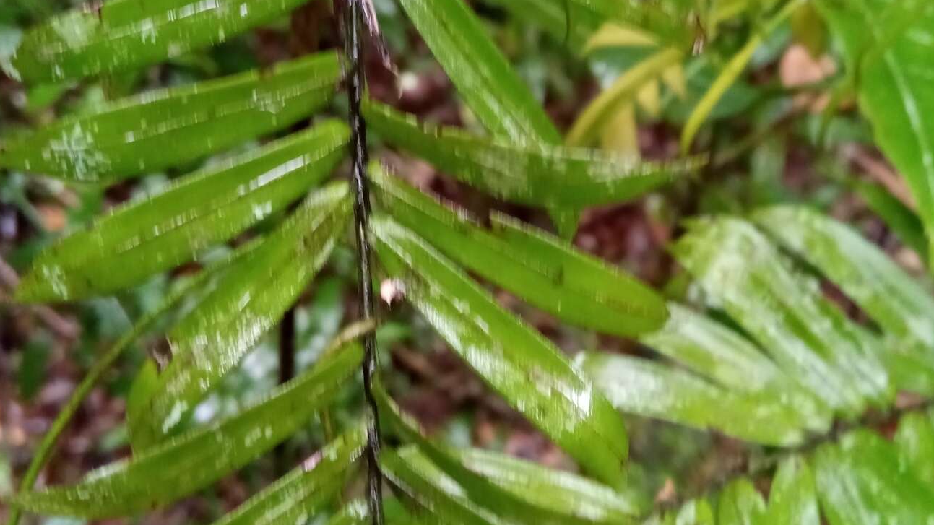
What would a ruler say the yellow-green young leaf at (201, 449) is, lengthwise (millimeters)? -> Roughly 101mm.
